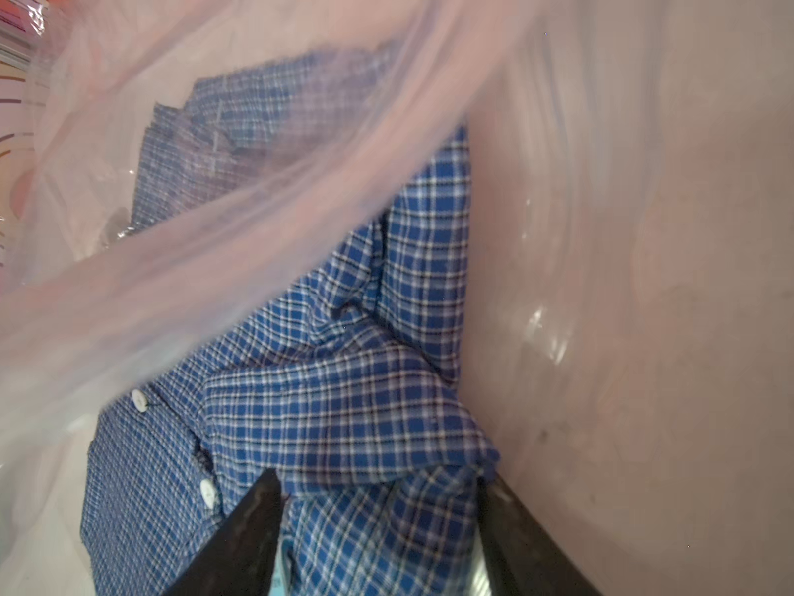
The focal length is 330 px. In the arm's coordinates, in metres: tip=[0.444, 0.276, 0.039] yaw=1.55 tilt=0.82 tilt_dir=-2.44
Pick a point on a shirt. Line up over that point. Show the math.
Shirt: at (327, 387)
Spot straight below the gripper: (381, 488)
Gap right in the picture ≈ -0.024 m
Gap up in the picture ≈ 0.025 m
Picture right, in the arm's axes = (cos(yaw), sin(yaw)) = (cos(1.55), sin(1.55)) = (0.021, 1.000)
Picture up, in the arm's axes = (-sin(yaw), cos(yaw)) = (-1.000, 0.021)
Move = gap right × picture right + gap up × picture up = -0.024 × (0.021, 1.000) + 0.025 × (-1.000, 0.021) = (-0.026, -0.023) m
Target = tip + move = (0.444, 0.276) + (-0.026, -0.023) = (0.418, 0.253) m
Distance to move = √((-0.026)² + (-0.023)²) = 0.035 m
Lined up to begin with (within 0.02 m)? 0.035 ≥ 0.02, so no
